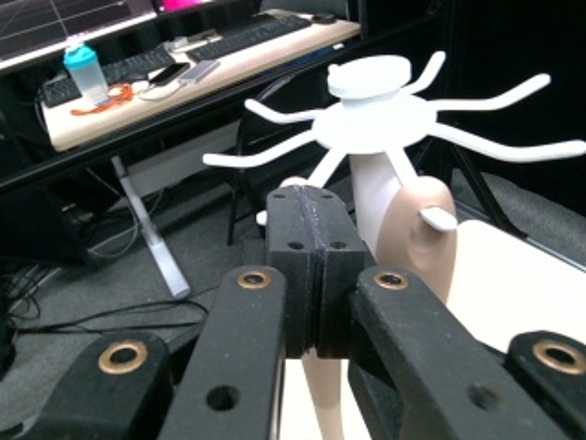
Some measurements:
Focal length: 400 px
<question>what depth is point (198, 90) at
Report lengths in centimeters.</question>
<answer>113.1 cm</answer>
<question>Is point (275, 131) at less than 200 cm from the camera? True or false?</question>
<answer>true</answer>
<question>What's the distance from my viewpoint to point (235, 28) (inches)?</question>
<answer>62.2 in</answer>
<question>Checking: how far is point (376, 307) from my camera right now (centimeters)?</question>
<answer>7.0 cm</answer>
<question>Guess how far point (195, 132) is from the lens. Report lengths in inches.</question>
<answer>68.0 in</answer>
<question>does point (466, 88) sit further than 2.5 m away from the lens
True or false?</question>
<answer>false</answer>
